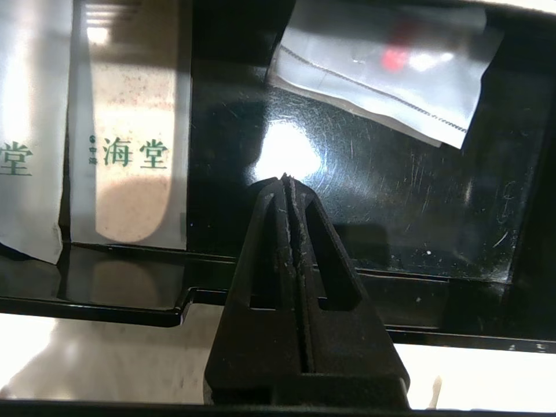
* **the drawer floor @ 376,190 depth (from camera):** 15 cm.
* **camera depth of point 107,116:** 13 cm.
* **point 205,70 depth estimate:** 13 cm.
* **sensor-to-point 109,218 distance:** 14 cm.
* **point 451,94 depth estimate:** 14 cm.
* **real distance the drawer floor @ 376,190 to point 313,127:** 4 cm.
